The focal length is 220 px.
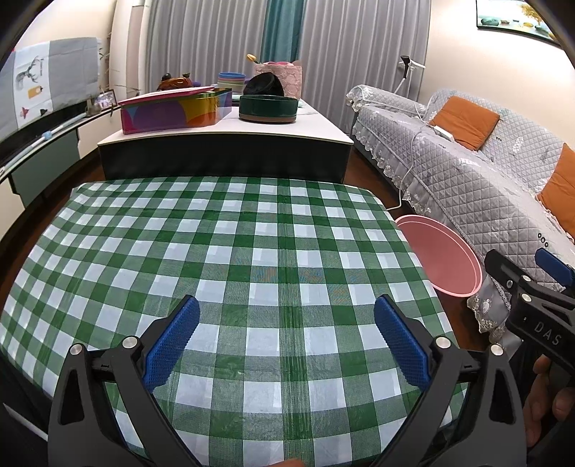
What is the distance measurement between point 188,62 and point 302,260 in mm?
2298

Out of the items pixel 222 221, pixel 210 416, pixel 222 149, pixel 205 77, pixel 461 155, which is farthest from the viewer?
pixel 205 77

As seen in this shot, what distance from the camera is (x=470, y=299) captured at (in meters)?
0.523

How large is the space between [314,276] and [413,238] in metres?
0.370

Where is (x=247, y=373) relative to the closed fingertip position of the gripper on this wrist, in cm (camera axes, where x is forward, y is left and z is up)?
(3.8, 3.6, -9.0)

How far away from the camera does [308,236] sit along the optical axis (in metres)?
0.322

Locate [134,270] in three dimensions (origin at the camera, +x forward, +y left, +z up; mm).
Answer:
(233, 198, -46)

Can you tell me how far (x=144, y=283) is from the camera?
0.222m

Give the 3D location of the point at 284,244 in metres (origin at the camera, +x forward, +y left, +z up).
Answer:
(0.304, 0.005, -0.014)

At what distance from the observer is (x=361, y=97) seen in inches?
56.35

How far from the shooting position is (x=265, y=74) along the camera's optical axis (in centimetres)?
67.6

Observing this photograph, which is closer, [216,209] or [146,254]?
[146,254]

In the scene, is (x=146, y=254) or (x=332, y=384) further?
(x=146, y=254)

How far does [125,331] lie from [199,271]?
11.8cm

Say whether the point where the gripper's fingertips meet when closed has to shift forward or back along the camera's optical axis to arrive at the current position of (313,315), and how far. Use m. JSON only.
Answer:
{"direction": "forward", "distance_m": 0.093}

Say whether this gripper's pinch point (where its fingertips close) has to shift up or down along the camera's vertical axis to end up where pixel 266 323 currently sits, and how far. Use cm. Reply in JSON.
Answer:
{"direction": "down", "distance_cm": 5.6}

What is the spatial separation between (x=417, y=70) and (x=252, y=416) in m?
2.748

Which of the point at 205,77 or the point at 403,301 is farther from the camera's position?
the point at 205,77

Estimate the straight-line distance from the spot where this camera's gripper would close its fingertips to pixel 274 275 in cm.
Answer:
13.2

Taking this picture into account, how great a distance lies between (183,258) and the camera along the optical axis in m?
0.263

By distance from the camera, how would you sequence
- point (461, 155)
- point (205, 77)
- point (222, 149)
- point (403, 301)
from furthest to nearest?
point (205, 77)
point (461, 155)
point (222, 149)
point (403, 301)

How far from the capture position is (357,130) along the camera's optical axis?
5.142ft

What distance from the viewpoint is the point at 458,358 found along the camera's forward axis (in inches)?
2.03

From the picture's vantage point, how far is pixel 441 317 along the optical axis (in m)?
0.224

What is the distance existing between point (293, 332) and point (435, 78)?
2.519 m

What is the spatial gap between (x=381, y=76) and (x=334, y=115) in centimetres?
70.3

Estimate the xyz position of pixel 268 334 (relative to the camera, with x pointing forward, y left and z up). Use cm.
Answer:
(20.2, 1.8, -9.9)
